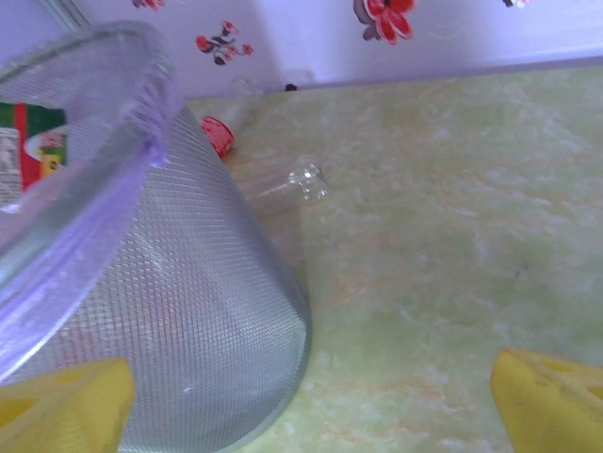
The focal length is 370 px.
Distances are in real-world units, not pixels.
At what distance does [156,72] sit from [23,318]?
113 mm

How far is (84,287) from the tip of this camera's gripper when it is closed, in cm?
10.8

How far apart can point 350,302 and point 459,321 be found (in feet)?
0.341

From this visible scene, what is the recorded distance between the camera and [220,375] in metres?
0.262

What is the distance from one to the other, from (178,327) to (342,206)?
28.3cm

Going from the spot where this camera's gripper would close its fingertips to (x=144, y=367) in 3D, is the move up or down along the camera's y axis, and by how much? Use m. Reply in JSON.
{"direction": "down", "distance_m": 0.042}

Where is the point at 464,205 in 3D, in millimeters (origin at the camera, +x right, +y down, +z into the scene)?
(172, -23, 392)

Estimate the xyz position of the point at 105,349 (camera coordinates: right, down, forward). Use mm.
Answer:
(-97, 60, 177)

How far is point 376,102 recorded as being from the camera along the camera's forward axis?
550 mm

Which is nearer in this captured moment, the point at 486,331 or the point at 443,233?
the point at 486,331

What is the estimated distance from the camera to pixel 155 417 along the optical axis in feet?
0.794

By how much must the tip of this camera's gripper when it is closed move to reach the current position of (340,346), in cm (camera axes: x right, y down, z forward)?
(3.3, 7.7, 25.7)

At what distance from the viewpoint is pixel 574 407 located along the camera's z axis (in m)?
0.065

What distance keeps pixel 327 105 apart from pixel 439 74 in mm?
175

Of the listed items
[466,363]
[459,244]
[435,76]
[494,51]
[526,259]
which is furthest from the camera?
[435,76]

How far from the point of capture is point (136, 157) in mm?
145

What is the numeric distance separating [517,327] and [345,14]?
1.533 ft

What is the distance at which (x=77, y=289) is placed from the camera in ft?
0.480

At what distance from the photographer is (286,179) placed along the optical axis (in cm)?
51.7

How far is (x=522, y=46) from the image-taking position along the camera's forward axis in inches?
18.70

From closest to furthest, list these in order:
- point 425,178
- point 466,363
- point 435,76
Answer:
point 466,363 < point 425,178 < point 435,76

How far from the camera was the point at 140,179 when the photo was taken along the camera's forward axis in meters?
0.153

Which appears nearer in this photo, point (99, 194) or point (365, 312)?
point (99, 194)

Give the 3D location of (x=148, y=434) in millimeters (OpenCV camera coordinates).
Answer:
(-108, 144, 252)

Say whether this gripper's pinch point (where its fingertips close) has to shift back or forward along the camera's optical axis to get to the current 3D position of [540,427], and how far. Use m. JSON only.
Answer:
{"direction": "back", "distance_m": 0.018}

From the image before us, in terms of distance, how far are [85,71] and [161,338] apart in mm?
213

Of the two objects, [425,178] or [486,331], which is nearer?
[486,331]
